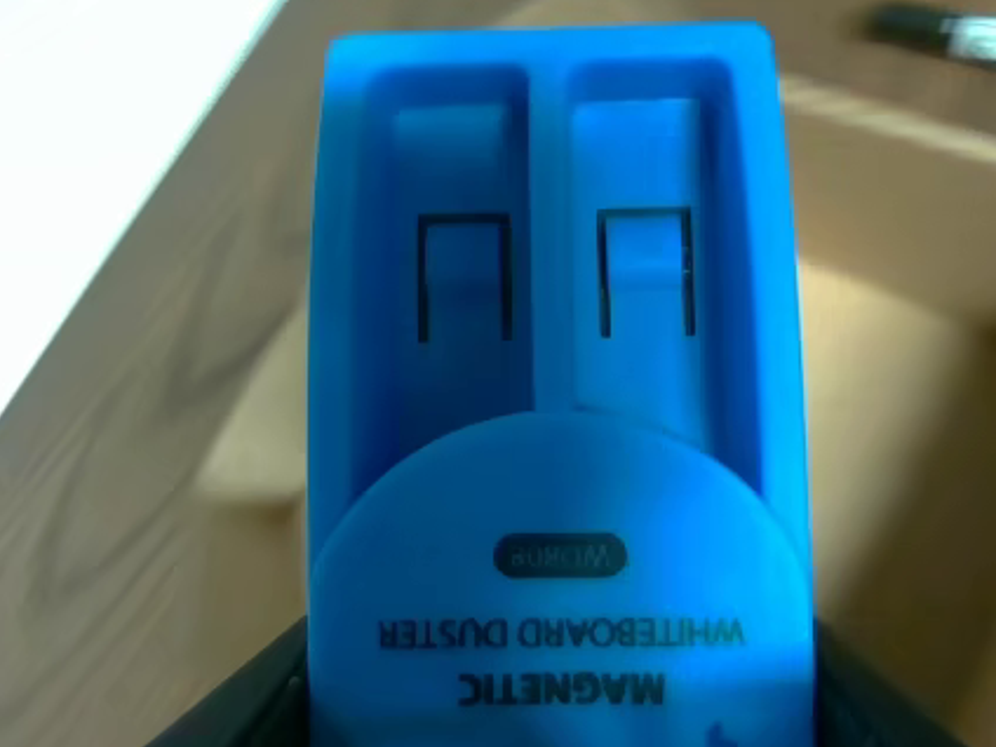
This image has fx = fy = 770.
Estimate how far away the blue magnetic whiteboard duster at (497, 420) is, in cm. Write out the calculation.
True size ≈ 5.2 cm
Endpoints: (310, 423), (801, 416)
Size in pixels = √((801 - 310)² + (423 - 416)²) = 491 px
Depth = focal length · true size / size in pixels = 770 · 5.2 / 491 = 8.2 cm
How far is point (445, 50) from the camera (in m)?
0.089
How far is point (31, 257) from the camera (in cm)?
40.0
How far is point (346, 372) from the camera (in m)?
0.083
